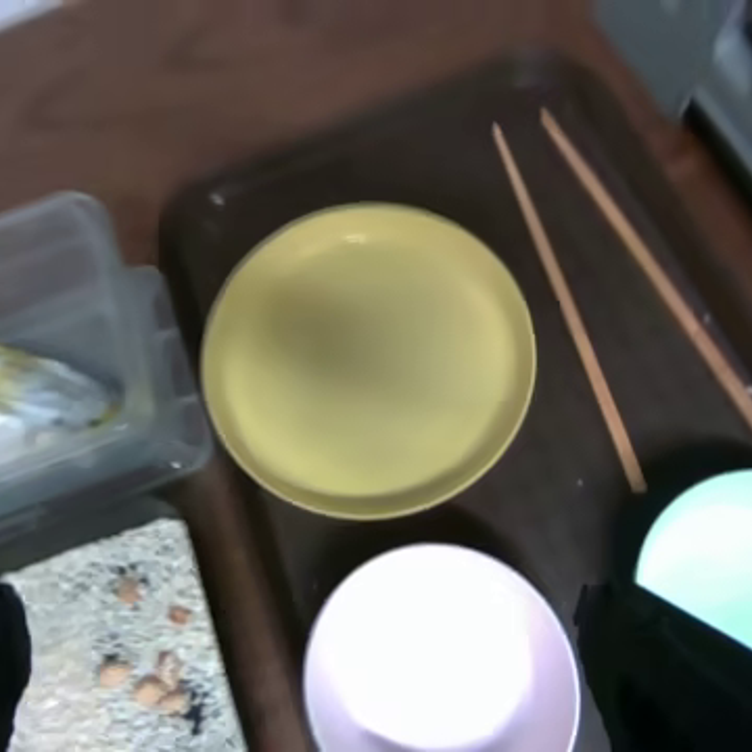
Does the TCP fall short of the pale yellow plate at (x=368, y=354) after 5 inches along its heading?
yes
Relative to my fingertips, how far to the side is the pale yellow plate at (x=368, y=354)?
1.6 inches right
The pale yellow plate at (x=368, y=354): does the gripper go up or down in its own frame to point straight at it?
down
